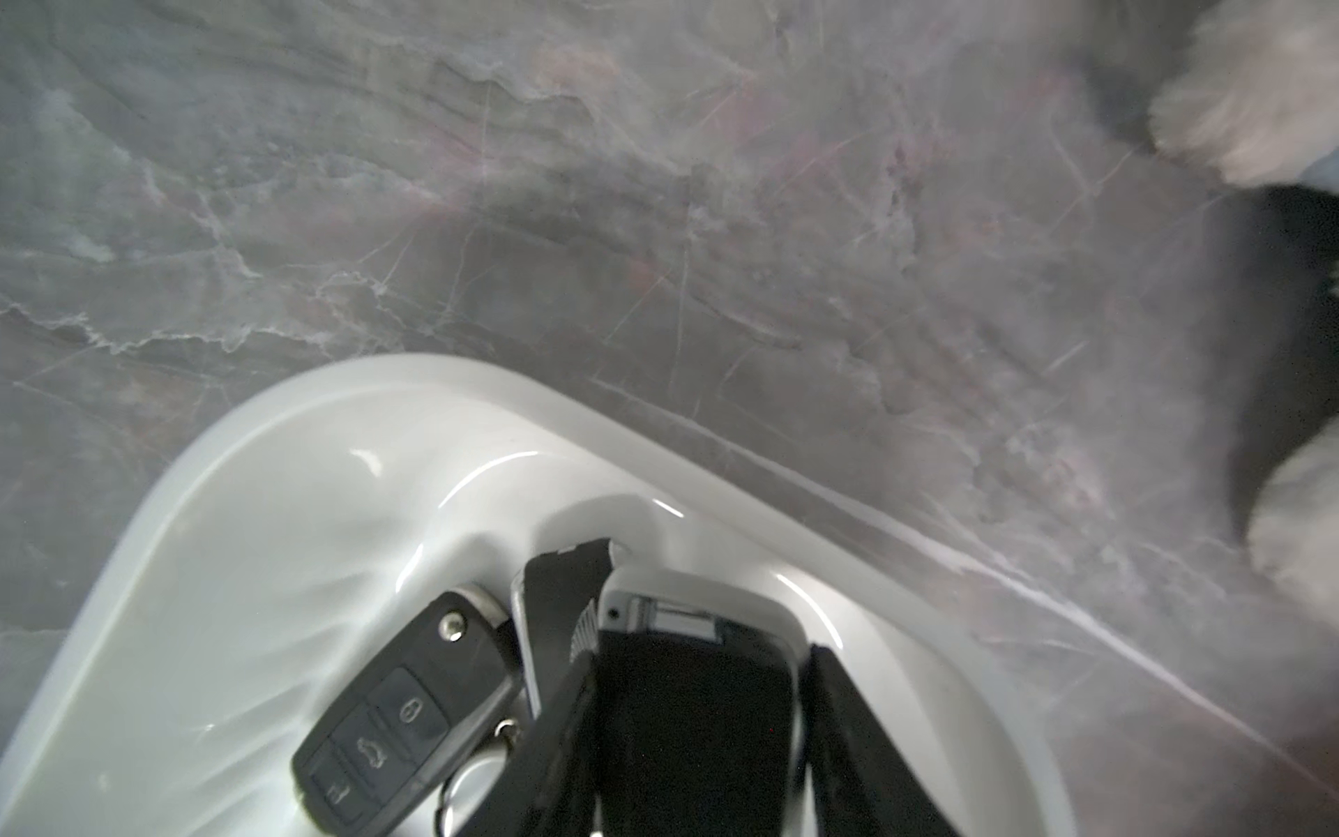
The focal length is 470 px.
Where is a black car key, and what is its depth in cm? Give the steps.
Location: (402, 727)
Opposite edges: (362, 669), (459, 766)
Size in the image = √((459 - 362)² + (766 - 669)²) = 137 px
Real size ≈ 3.6 cm
Depth = focal length · real size / size in the image = 470 · 3.6 / 137 = 12.4 cm
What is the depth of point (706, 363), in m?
0.141
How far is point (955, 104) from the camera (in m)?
0.145
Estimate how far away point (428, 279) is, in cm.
14.3
